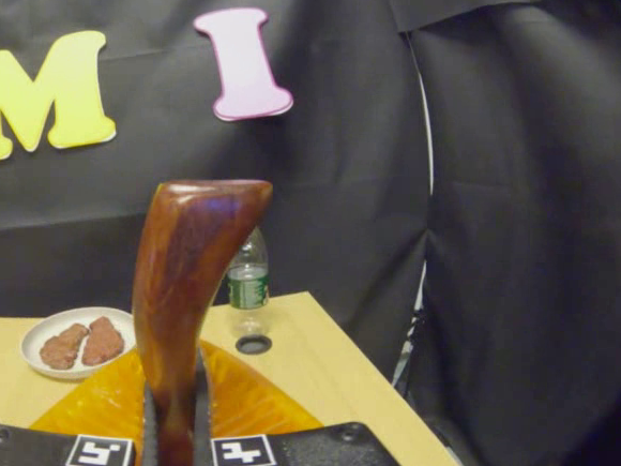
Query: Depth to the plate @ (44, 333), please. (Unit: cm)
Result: Roughly 41.4 cm.
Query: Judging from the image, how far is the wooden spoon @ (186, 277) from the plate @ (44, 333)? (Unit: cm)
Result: Roughly 53.8 cm.
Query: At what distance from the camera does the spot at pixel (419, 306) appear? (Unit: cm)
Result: Roughly 99.1 cm.
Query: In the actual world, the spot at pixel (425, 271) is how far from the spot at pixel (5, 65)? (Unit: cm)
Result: Roughly 117.6 cm.
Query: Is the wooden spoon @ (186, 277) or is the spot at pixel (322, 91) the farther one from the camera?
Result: The spot at pixel (322, 91).
